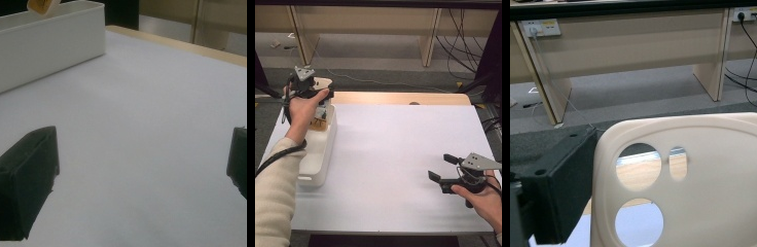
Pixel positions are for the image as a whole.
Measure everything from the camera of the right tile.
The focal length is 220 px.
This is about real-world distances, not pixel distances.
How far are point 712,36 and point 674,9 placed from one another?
47.0cm

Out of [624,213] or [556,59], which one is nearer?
[624,213]

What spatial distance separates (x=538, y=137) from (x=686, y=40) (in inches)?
45.99

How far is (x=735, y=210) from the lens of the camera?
0.084 m

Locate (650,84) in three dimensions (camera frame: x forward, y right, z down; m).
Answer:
(2.039, 0.160, -0.351)

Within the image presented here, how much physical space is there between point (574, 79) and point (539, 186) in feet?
7.605

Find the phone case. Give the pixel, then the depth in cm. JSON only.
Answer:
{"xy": [700, 180], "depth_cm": 8.6}

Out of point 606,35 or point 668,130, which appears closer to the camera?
point 668,130

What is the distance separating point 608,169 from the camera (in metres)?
0.091

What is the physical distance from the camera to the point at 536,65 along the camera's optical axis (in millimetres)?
1423

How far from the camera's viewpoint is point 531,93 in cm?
212.9

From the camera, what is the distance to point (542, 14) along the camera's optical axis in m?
1.031

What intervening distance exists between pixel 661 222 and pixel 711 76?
1.579 metres

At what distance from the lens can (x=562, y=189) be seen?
0.241 ft

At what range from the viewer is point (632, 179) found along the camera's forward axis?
370 mm

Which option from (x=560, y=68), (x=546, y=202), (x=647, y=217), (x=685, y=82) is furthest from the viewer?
(x=685, y=82)

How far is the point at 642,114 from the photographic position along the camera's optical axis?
5.460ft

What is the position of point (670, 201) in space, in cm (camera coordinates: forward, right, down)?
(8.8, 1.5, 3.1)
